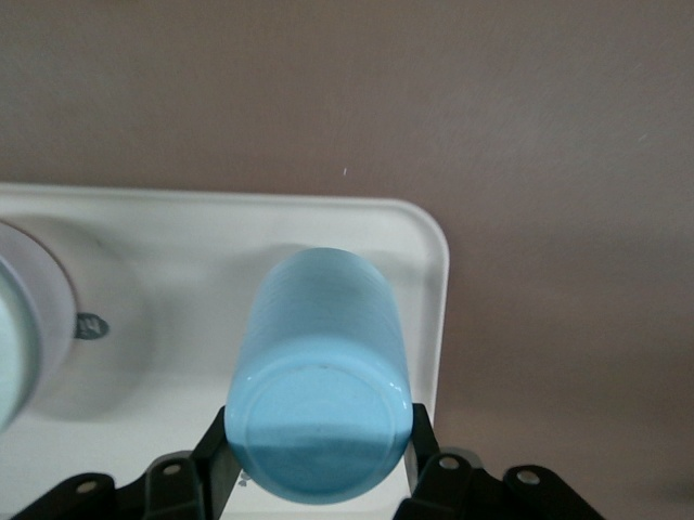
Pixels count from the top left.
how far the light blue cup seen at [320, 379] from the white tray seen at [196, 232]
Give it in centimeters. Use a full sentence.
The straight-line distance between the light blue cup seen at [320, 379] and the white tray seen at [196, 232] is 13.6 cm.
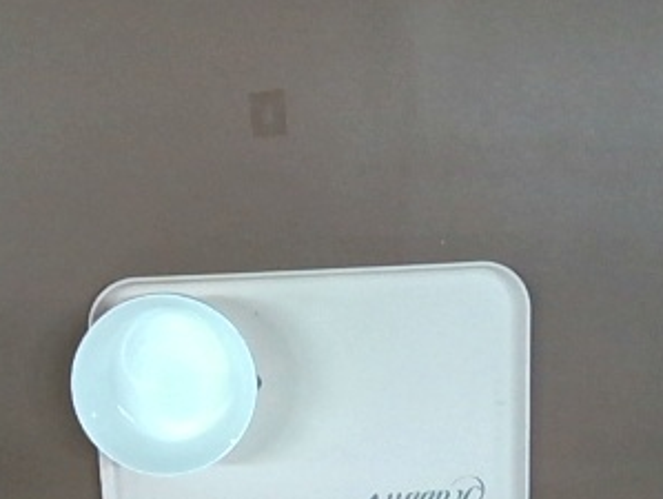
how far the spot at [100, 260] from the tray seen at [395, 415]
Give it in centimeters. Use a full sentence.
The straight-line distance between the spot at [100, 260] and the tray seen at [395, 415] is 23.5 cm.
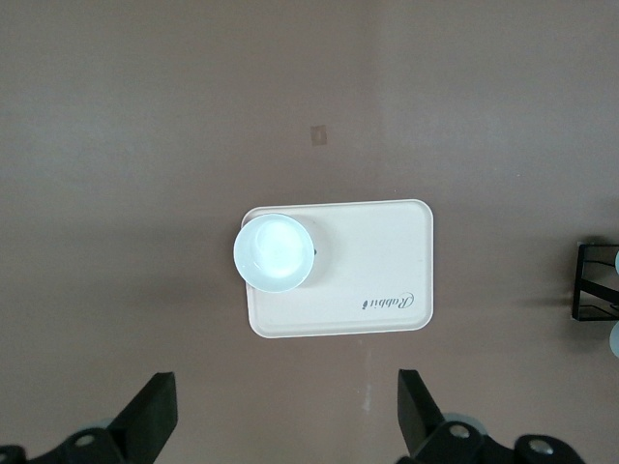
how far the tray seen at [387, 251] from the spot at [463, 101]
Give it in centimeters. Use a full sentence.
The straight-line distance between the tray seen at [387, 251] and the spot at [463, 101] is 26.2 cm.
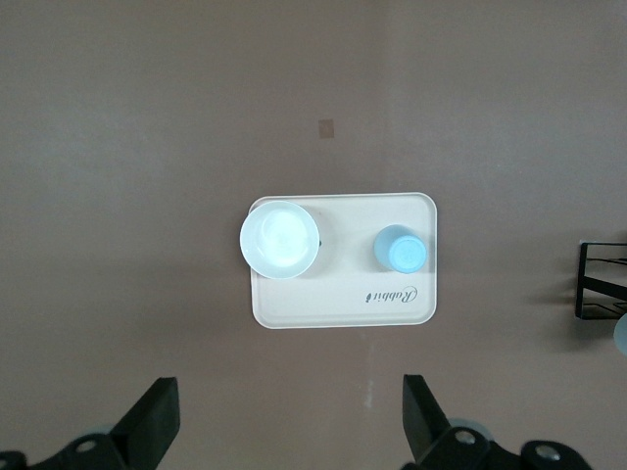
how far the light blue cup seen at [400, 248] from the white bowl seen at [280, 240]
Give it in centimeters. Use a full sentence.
The straight-line distance between the light blue cup seen at [400, 248] and the white bowl seen at [280, 240] is 19.0 cm.
